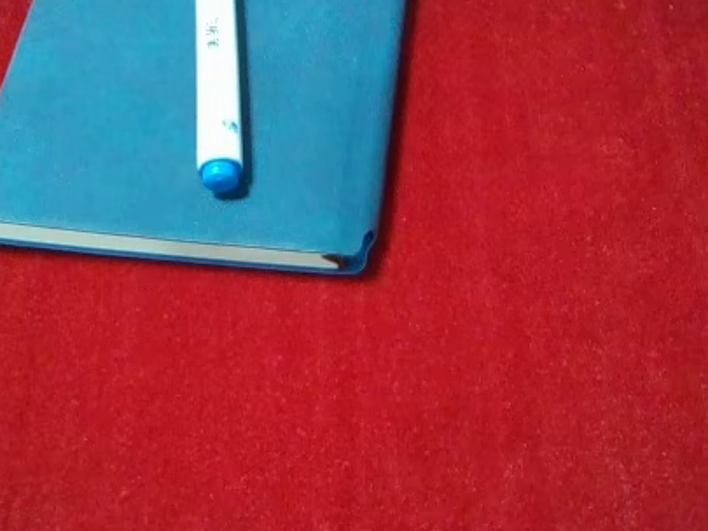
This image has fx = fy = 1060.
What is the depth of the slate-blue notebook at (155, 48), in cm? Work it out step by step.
True size ≈ 15.1 cm
Opposite edges: (20, 36), (396, 72)
Size in pixels = √((396 - 20)² + (72 - 36)²) = 378 px
Distance from the camera = focal length × true size / size in pixels = 1060 × 15.1 / 378 = 42.3 cm
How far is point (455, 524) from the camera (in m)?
0.33
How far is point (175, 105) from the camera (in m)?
0.41
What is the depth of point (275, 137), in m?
0.40
